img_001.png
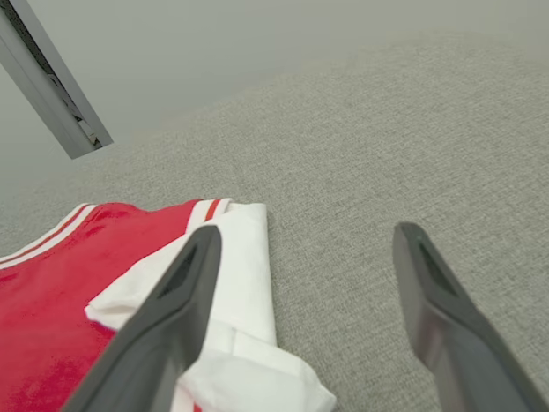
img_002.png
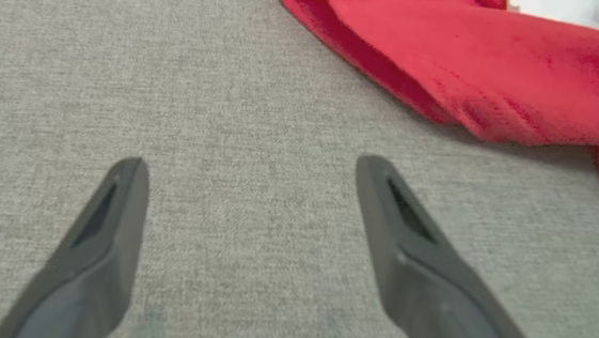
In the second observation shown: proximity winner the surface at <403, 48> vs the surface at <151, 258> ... The surface at <151, 258>
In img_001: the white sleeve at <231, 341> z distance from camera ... 15.2 cm
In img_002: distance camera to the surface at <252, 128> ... 18.0 cm
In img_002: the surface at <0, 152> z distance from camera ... 15.7 cm
